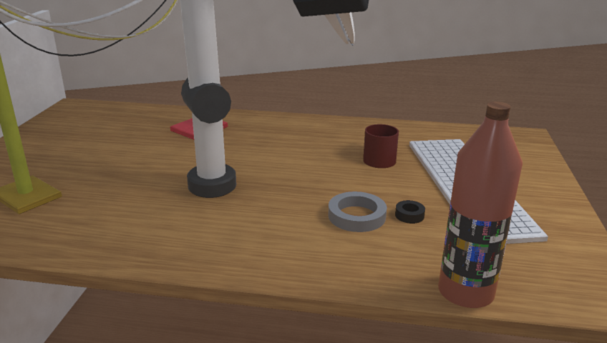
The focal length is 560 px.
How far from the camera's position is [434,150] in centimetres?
132.6

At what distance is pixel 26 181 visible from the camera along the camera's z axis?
1121 mm

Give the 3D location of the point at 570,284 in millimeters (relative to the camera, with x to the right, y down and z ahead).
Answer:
(431, 183, 907)

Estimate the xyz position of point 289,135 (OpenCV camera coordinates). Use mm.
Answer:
(-36, -93, 1439)

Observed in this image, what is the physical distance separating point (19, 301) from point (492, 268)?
1.29 m

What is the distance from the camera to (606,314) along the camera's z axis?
84.4 centimetres

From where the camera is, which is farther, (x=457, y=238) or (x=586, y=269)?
(x=586, y=269)

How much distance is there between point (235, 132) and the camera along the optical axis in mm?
1453

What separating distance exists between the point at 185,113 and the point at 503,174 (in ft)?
3.37

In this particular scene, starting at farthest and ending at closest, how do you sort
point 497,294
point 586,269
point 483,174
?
point 586,269 → point 497,294 → point 483,174

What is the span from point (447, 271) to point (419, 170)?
0.44m

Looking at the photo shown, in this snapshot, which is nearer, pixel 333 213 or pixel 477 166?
pixel 477 166

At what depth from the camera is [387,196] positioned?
1159mm

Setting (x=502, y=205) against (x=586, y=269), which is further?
(x=586, y=269)

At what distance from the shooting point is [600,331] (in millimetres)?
816

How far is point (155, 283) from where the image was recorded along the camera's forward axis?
0.91m

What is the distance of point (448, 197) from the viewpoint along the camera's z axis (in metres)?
1.14

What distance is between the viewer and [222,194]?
1149mm

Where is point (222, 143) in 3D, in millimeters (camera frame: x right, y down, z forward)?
(-163, -57, 1139)

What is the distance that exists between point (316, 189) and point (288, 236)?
0.19 metres

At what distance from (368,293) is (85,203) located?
1.987 feet

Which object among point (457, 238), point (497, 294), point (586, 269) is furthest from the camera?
point (586, 269)

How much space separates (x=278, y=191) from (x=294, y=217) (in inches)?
4.22
